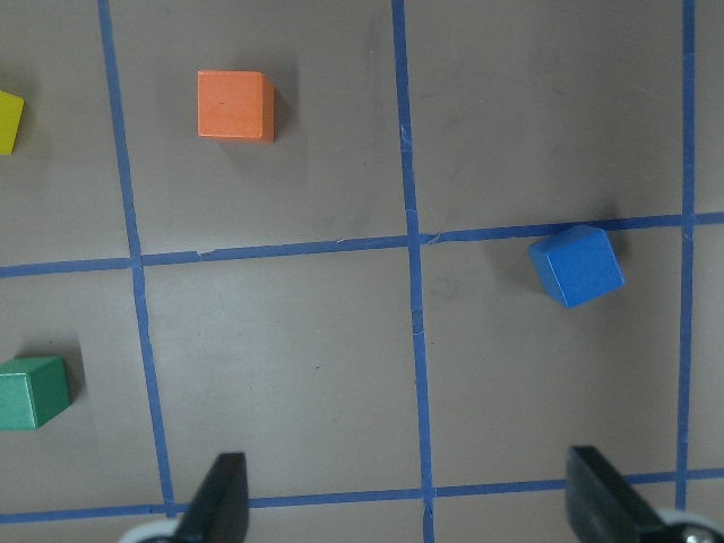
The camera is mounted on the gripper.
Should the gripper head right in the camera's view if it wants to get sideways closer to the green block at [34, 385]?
no
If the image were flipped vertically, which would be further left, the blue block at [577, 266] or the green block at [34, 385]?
the green block
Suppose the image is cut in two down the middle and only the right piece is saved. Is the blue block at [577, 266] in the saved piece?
yes
